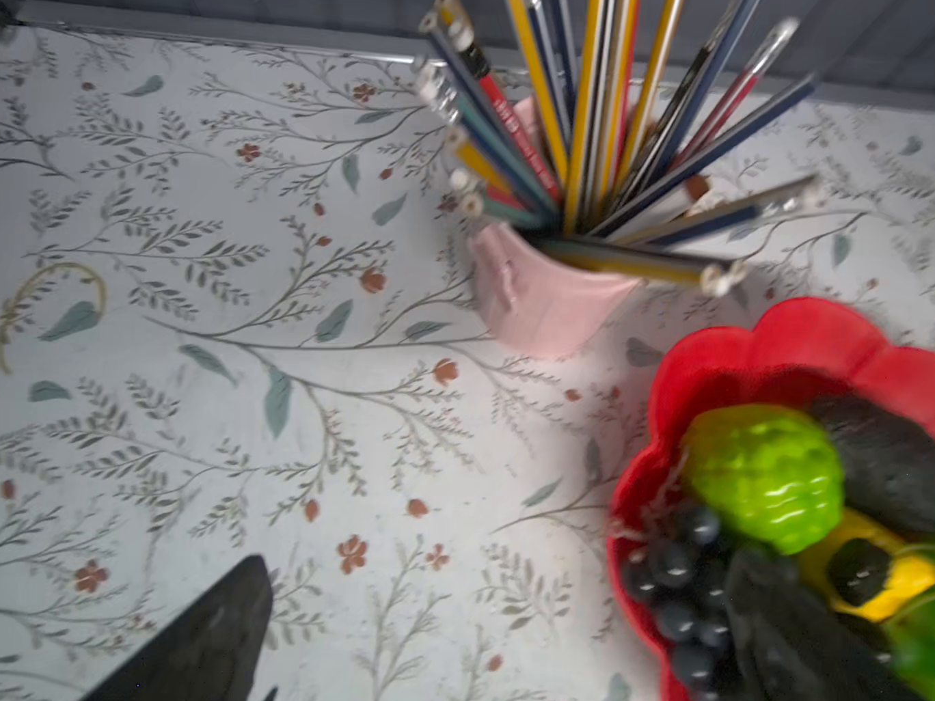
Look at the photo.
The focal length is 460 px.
**my fingertips and the red flower-shaped fruit bowl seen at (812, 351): how far apart? A rough figure will do. Say it as you would aloud.**
twenty-seven centimetres

